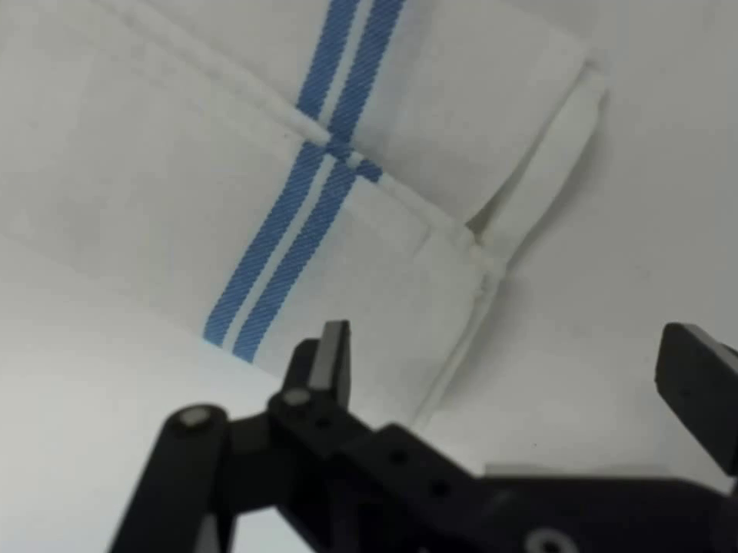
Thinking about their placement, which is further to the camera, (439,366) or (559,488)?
(439,366)

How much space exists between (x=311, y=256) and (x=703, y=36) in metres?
0.161

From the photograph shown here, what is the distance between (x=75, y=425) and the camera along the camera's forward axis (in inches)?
11.42

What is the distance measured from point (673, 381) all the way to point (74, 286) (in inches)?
9.65

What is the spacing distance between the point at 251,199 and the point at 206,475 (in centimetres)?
15.3

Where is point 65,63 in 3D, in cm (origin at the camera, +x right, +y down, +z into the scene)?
(-11.9, -8.4, 22.9)

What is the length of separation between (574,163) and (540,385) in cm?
9.1

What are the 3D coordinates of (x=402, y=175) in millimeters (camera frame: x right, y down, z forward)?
(13, -39, 216)

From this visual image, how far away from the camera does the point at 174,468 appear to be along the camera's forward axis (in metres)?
0.095

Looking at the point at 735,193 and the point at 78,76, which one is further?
the point at 78,76

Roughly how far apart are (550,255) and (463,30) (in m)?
0.089

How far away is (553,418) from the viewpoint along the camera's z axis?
0.764 feet

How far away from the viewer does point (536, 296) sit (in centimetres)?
22.1

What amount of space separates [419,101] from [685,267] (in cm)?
11.8

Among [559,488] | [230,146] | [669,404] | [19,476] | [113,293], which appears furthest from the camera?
[19,476]

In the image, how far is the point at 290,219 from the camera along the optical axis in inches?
8.94

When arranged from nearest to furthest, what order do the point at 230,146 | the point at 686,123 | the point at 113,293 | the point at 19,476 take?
the point at 686,123, the point at 230,146, the point at 113,293, the point at 19,476

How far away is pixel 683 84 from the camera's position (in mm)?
191

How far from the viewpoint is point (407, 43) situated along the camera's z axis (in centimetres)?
20.3

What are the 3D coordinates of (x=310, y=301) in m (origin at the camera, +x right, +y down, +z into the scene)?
(-0.024, 0.010, 0.236)

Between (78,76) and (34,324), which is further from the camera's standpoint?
(34,324)

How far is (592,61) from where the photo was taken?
7.66 inches

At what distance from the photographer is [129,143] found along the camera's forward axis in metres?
0.234
